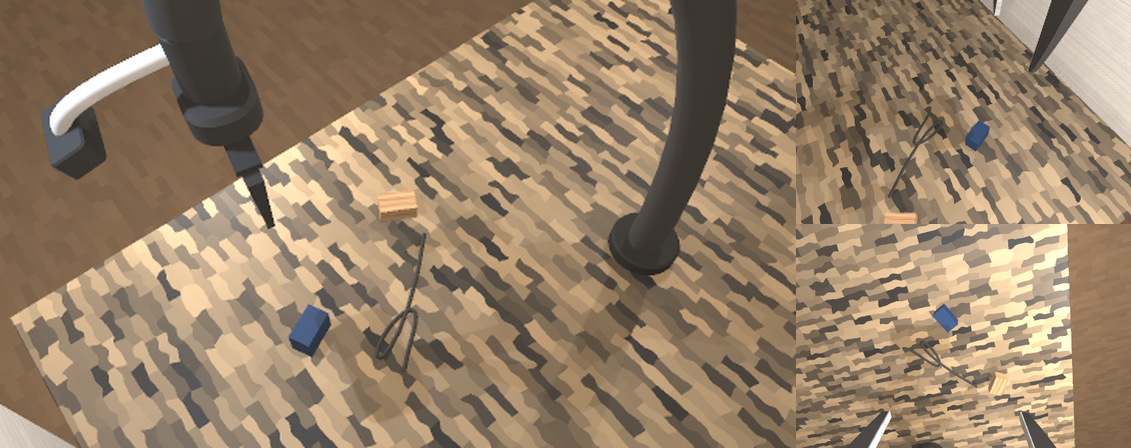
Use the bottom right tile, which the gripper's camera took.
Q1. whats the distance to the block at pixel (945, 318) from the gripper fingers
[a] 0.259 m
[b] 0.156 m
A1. [a]

